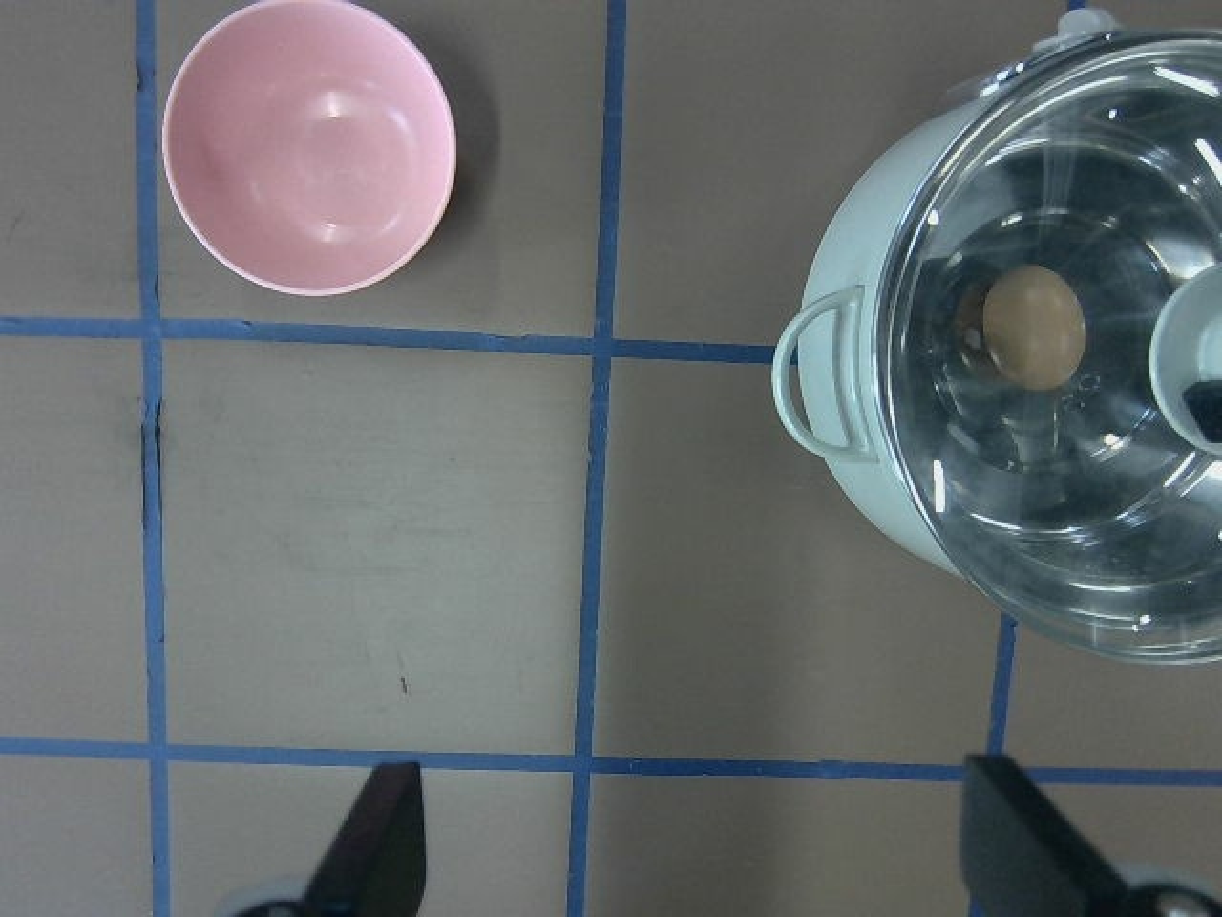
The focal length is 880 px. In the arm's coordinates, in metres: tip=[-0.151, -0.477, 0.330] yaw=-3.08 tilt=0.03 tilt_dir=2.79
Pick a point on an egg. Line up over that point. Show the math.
Egg: at (1033, 310)
Going straight down, the gripper lands at: (624, 496)
Error right in the picture ~ 0.186 m
Error up in the picture ~ 0.097 m
Picture right, in the arm's axes = (cos(yaw), sin(yaw)) = (cos(-3.08), sin(-3.08)) = (-0.998, -0.062)
Picture up, in the arm's axes = (-sin(yaw), cos(yaw)) = (0.062, -0.998)
Move = error right * picture right + error up * picture up = 0.186 * (-0.998, -0.062) + 0.097 * (0.062, -0.998) = (-0.180, -0.108) m
Goal = tip + move = (-0.151, -0.477) + (-0.180, -0.108) = (-0.331, -0.585) m
Distance to move = sqrt((-0.180)**2 + (-0.108)**2) = 0.210 m
Lined up to begin with (within 0.02 m)? 0.210 >= 0.02, so no
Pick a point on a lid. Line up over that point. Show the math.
Lid: at (1045, 247)
Going straight down, the gripper lands at: (624, 496)
Error right in the picture ~ 0.208 m
Error up in the picture ~ 0.129 m
Picture right, in the arm's axes = (cos(yaw), sin(yaw)) = (cos(-3.08), sin(-3.08)) = (-0.998, -0.062)
Picture up, in the arm's axes = (-sin(yaw), cos(yaw)) = (0.062, -0.998)
Move = error right * picture right + error up * picture up = 0.208 * (-0.998, -0.062) + 0.129 * (0.062, -0.998) = (-0.200, -0.142) m
Goal = tip + move = (-0.151, -0.477) + (-0.200, -0.142) = (-0.351, -0.619) m
Distance to move = sqrt((-0.200)**2 + (-0.142)**2) = 0.245 m
Lined up to begin with (within 0.02 m)? 0.245 >= 0.02, so no
